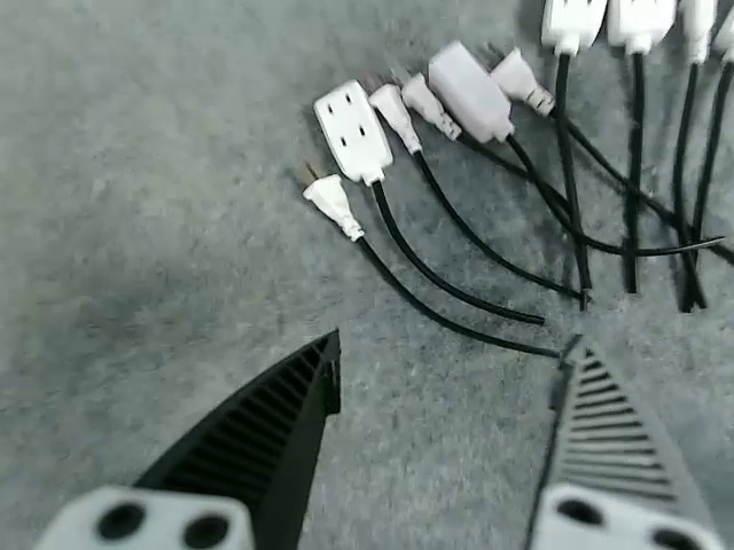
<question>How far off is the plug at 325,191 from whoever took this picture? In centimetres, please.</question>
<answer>28.7 centimetres</answer>
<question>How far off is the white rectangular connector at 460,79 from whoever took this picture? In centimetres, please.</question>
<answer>27.2 centimetres</answer>
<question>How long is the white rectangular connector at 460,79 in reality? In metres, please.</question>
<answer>0.057 metres</answer>
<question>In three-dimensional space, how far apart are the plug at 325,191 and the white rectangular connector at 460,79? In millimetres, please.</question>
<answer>93 millimetres</answer>
